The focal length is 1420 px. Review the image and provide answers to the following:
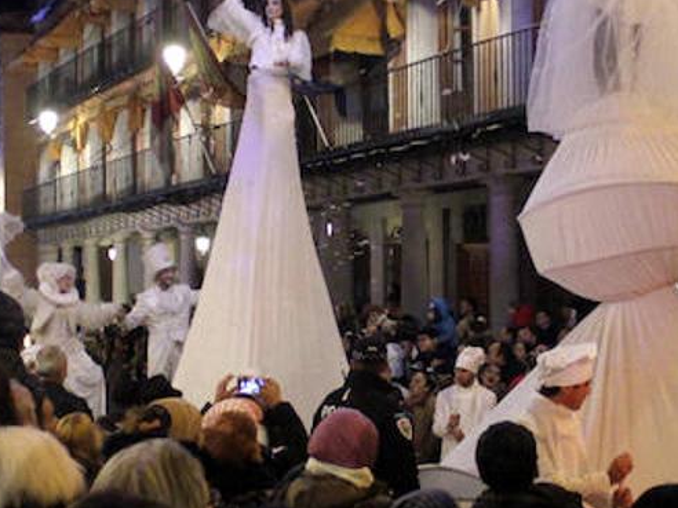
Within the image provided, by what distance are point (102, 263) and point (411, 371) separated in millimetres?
31850

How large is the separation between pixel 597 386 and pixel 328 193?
20.9 meters

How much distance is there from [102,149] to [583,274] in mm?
37686

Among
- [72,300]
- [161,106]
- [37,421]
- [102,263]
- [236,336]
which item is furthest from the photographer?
[102,263]

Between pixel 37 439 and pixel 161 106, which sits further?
pixel 161 106

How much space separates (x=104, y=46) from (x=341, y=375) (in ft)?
110

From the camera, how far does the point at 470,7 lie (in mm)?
23933

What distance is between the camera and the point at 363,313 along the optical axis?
2514cm

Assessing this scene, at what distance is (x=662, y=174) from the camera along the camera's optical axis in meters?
5.76

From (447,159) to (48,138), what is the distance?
27.7 m

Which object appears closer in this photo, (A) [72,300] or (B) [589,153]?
(B) [589,153]

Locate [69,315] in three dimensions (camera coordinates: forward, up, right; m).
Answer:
(11.70, -0.51, -2.21)

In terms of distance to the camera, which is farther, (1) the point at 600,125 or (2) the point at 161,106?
(2) the point at 161,106

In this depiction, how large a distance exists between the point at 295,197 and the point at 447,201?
16.4 meters

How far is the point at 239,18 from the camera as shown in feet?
32.5

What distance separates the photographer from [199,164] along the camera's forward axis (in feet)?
118

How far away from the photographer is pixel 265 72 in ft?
32.0

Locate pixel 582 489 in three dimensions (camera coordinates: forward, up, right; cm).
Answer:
(547, -92, 95)

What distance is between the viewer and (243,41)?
404 inches

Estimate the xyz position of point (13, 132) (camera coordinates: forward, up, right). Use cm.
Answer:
(5433, 454, -1230)

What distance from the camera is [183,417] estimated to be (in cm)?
611

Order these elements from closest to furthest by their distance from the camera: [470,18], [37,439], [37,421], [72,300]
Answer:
[37,439], [37,421], [72,300], [470,18]

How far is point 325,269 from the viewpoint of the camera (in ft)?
93.3
